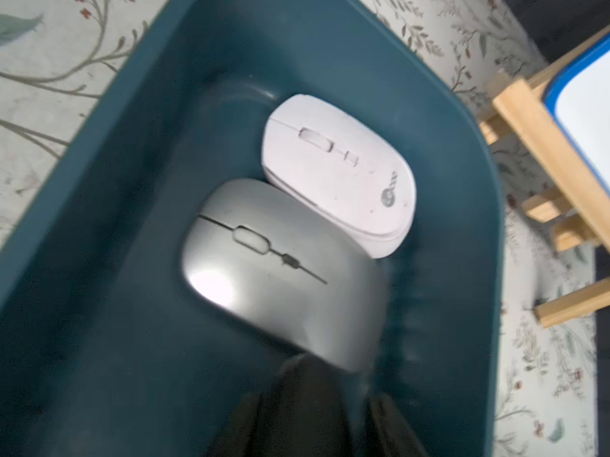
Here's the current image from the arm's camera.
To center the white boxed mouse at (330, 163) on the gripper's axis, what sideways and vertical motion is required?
Right: 0.4 cm, up: 4.4 cm

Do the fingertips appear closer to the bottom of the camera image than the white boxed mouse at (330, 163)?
Yes

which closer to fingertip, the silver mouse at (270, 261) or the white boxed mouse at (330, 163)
The silver mouse

